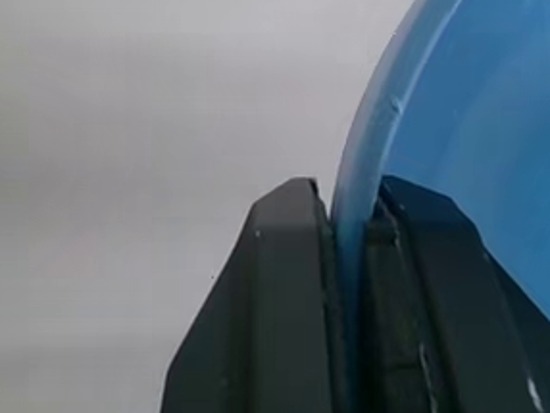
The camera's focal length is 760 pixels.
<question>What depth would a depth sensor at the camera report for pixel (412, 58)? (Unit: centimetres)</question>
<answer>7.8 cm.</answer>
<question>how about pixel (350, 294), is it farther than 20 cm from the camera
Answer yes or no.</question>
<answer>No.</answer>
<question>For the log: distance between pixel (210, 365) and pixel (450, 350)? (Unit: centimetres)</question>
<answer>2.0 cm.</answer>
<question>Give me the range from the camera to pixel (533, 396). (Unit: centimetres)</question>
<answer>6.3 cm.</answer>
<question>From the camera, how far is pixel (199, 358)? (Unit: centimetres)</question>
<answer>6.7 cm.</answer>
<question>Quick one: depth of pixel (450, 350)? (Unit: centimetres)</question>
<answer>6.5 cm.</answer>
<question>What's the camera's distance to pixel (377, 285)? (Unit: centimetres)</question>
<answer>7.2 cm.</answer>
